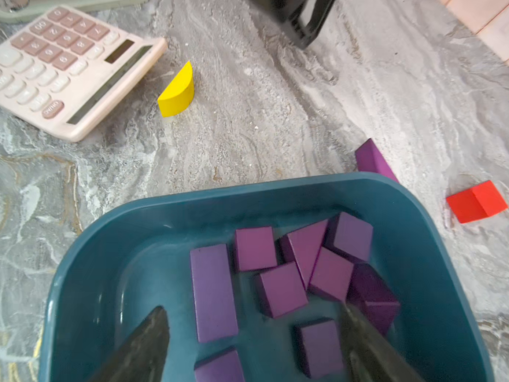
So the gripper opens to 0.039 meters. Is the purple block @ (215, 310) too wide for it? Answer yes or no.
No.

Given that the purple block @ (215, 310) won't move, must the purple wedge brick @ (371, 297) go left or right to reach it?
left

